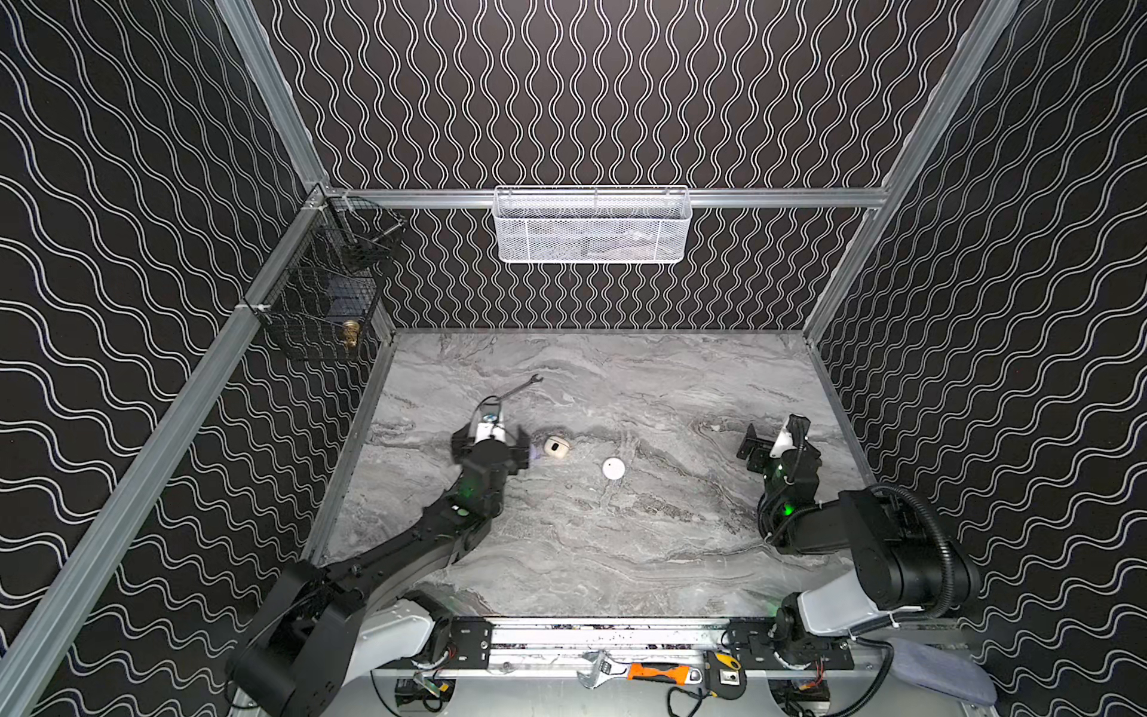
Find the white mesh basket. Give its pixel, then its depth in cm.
(559, 223), 61.1 cm
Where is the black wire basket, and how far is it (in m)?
(323, 303), 0.957 m
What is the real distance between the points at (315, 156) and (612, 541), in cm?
96.0
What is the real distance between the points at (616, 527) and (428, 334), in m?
0.73
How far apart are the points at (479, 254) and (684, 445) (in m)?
0.67
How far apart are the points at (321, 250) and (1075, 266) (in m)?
1.27
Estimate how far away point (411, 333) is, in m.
1.25
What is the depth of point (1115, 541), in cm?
53.3
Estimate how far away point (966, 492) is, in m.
0.75
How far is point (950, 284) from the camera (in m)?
0.79
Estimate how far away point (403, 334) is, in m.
1.24
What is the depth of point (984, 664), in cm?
72.3
